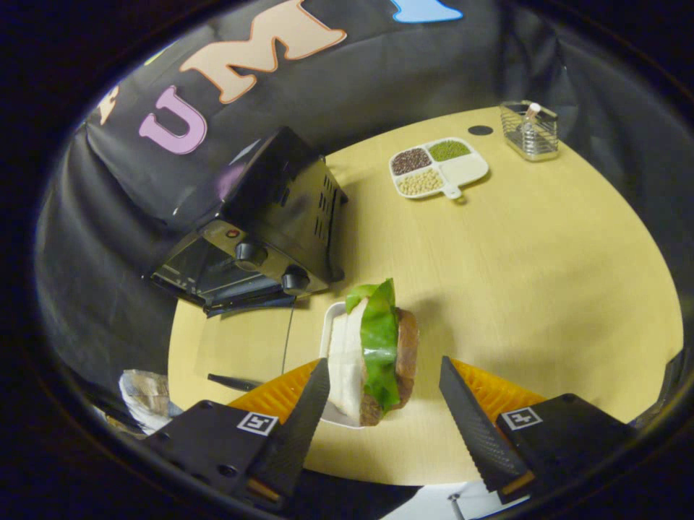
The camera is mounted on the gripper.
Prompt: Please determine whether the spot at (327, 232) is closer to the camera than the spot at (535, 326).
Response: No.

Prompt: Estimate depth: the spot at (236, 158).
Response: 12.2 in.

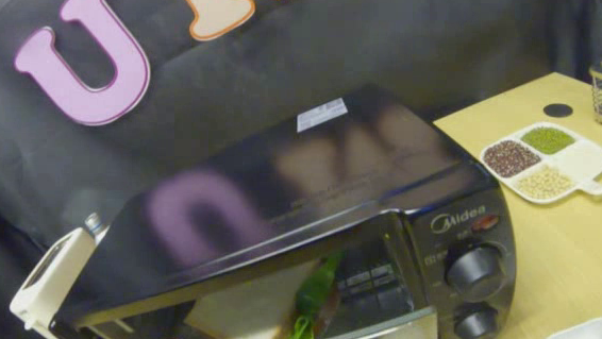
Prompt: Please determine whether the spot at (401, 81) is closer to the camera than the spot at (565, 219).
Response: No.

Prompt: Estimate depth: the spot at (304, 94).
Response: 23.9 in.

